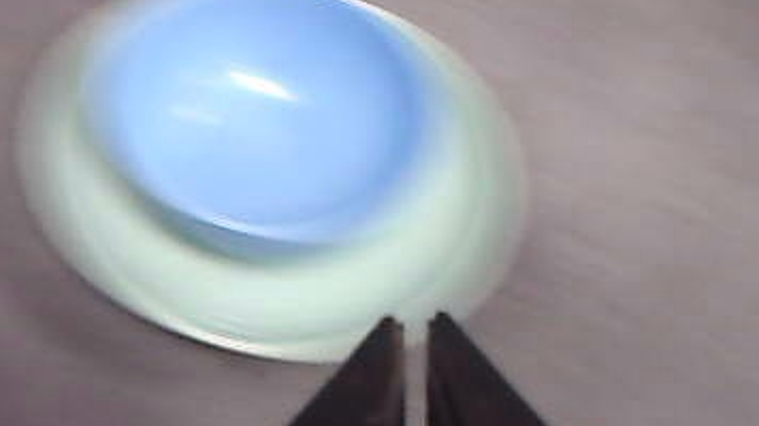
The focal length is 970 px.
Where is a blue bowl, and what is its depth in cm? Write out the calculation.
Location: (261, 105)
Opposite edges: (118, 22), (397, 194)
Size in the image = sqrt((397 - 118)**2 + (194 - 22)**2) = 328 px
Physical size ~ 14.4 cm
Distance from the camera = focal length * physical size / size in the image = 970 * 14.4 / 328 = 42.6 cm
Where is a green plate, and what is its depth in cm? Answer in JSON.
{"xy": [303, 307], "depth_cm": 39.8}
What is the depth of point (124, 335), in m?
0.380
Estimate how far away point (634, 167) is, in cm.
48.7
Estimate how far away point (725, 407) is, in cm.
41.1
